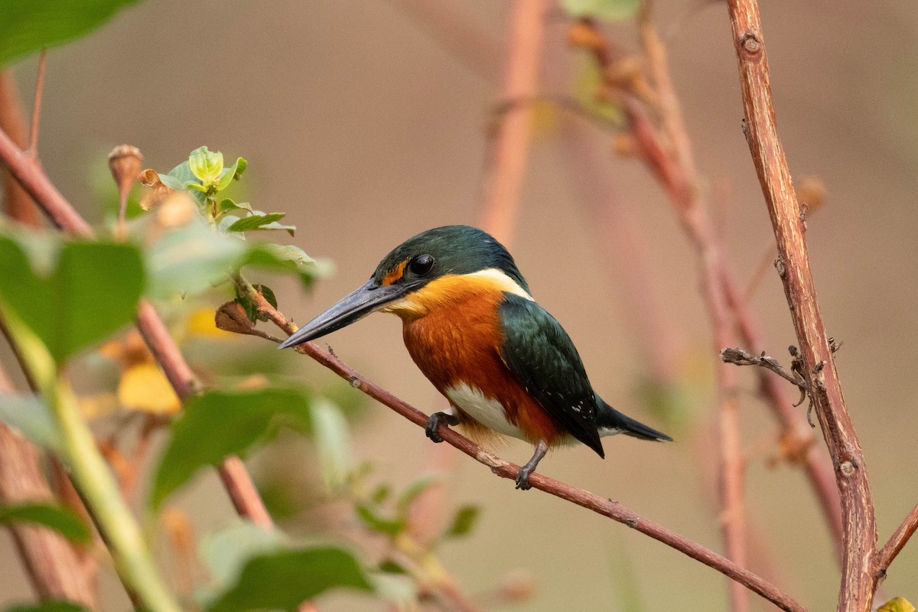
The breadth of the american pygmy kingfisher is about 4.9 centimeters.
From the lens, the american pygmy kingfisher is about 37.4 centimeters away.
